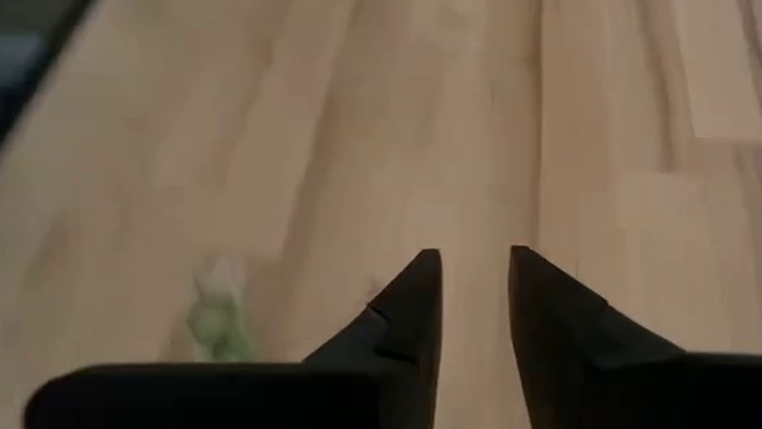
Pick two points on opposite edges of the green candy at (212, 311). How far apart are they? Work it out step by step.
Real size ≈ 2.9 cm
Edge pixels: (188, 314), (244, 308)
Apparent size = √((244 − 188)² + (314 − 308)²) = 56 px
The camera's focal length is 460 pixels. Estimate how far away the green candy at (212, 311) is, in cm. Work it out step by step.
Distance = focal length × real size / apparent size = 460 × 2.9 / 56 = 23.8 cm
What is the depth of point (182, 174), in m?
0.278
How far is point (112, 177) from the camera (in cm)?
28.0
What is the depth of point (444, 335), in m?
0.228
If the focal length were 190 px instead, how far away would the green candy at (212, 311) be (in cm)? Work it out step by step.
Distance = focal length × real size / apparent size = 190 × 2.9 / 56 = 9.8 cm
